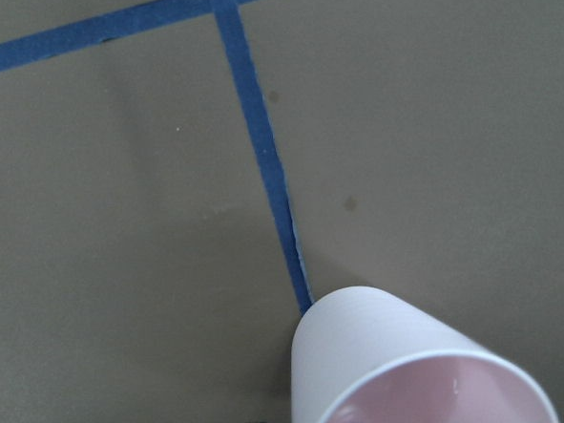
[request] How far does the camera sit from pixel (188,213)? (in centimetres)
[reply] 19 cm
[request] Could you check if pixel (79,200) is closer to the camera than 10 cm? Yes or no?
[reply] No
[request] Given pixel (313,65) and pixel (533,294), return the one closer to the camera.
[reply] Pixel (313,65)
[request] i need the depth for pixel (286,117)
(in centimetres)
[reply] 18 cm
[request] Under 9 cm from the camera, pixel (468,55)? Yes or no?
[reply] No
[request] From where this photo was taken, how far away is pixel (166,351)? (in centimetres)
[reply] 20 cm
